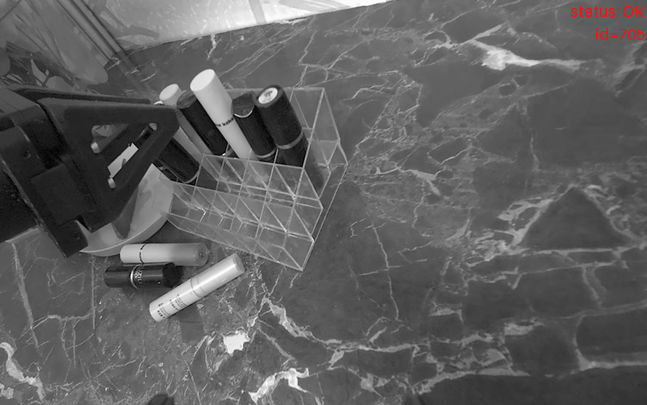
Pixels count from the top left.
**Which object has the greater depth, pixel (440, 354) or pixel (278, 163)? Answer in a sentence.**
Of the two, pixel (440, 354) and pixel (278, 163), the farther is pixel (278, 163).

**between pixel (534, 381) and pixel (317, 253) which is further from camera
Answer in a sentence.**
Between pixel (534, 381) and pixel (317, 253), the object deeper in the scene is pixel (317, 253).

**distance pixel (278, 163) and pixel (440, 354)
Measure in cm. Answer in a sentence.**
The real-world distance between pixel (278, 163) and pixel (440, 354) is approximately 14.9 cm.

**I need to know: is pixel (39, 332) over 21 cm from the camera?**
Yes.

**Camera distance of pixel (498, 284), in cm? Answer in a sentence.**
From the viewpoint of this photo, pixel (498, 284) is 19.5 cm away.

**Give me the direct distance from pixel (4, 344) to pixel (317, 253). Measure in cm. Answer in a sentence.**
Taking depth into account, pixel (4, 344) and pixel (317, 253) are 35.2 cm apart.

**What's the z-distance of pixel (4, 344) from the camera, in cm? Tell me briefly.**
The picture puts pixel (4, 344) at a depth of 29.3 cm.

